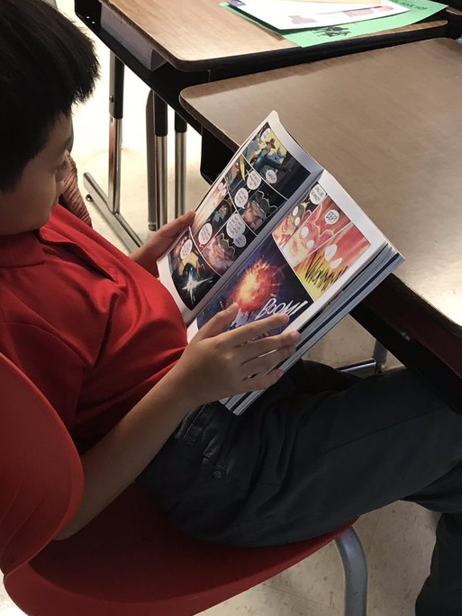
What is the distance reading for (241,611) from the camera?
53.1 inches

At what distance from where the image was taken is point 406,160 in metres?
1.06

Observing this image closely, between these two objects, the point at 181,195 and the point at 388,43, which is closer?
the point at 388,43

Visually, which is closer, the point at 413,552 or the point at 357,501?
the point at 357,501

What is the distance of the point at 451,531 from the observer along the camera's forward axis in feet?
3.46

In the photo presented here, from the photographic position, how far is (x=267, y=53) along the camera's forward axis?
1315 millimetres

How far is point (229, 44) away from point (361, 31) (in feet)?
0.76

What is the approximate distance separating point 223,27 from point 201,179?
123 cm

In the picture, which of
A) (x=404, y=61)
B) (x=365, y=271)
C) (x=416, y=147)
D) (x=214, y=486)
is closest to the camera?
(x=365, y=271)

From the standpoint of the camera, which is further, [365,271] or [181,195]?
[181,195]

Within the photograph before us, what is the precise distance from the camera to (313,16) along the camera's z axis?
1.47 meters

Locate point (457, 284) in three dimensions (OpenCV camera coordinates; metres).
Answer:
(0.23, -0.02, 0.83)

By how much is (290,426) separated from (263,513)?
4.3 inches

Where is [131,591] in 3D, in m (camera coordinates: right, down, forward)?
(-0.10, 0.30, 0.85)

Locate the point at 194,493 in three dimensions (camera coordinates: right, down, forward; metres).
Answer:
(-0.04, 0.21, 0.91)

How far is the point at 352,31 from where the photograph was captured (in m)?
1.41

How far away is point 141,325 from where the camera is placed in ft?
2.95

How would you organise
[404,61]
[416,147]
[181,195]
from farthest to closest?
[181,195] > [404,61] > [416,147]

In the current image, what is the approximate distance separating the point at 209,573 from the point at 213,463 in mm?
120

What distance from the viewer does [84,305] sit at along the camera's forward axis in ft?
2.76

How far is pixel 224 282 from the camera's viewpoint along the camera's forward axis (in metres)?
0.96

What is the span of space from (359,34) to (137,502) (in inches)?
33.9

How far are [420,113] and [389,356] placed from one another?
0.85 m
